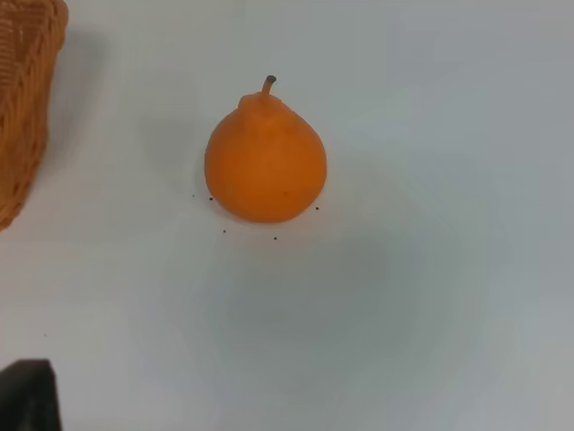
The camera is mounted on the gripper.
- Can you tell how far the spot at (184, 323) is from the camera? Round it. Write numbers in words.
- Forty-five centimetres.
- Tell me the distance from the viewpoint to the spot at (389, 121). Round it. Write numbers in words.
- Fifty-five centimetres.
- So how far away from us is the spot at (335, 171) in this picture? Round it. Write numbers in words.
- Fifty-two centimetres.
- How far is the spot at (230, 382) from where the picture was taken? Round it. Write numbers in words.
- Forty-two centimetres.
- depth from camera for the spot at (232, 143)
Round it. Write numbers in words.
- Forty-six centimetres.
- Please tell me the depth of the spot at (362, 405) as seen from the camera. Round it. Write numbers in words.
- Forty centimetres.
